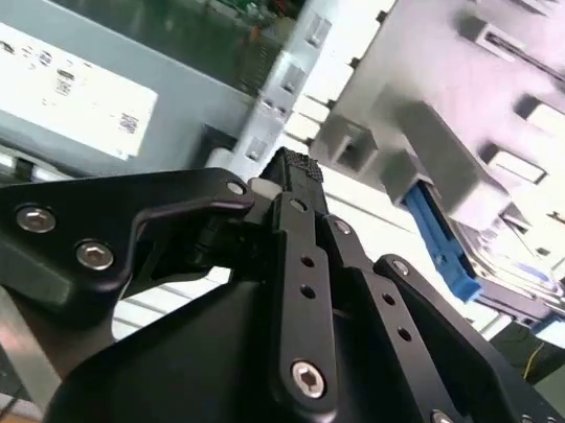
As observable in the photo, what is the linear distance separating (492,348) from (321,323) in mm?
49

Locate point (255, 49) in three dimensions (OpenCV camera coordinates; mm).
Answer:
(-18, -107, 269)

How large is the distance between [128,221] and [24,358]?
2.9 centimetres

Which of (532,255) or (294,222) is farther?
(532,255)

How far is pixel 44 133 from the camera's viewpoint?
0.205 meters

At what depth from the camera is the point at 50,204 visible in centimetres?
7.5

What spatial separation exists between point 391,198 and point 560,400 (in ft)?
6.330

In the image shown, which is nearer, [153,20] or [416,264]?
[153,20]

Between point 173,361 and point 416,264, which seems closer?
point 173,361

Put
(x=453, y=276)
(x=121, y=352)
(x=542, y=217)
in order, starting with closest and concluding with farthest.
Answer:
(x=121, y=352) < (x=453, y=276) < (x=542, y=217)

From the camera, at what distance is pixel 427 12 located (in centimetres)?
31.3

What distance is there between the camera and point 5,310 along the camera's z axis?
0.220 ft

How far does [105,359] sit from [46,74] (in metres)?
0.177

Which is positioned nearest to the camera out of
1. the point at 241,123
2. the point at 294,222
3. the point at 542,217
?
the point at 294,222

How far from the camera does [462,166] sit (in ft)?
0.839

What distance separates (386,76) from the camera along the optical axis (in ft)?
1.120

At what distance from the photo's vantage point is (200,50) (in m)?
0.217

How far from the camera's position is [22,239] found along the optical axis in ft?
0.213

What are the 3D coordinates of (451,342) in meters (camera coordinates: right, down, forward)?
(0.040, 0.031, 0.101)

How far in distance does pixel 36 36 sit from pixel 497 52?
0.301 metres

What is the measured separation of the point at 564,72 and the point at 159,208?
37.2 cm

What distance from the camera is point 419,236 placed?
44.1 centimetres

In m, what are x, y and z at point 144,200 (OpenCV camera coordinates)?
(-0.030, -0.003, 0.089)
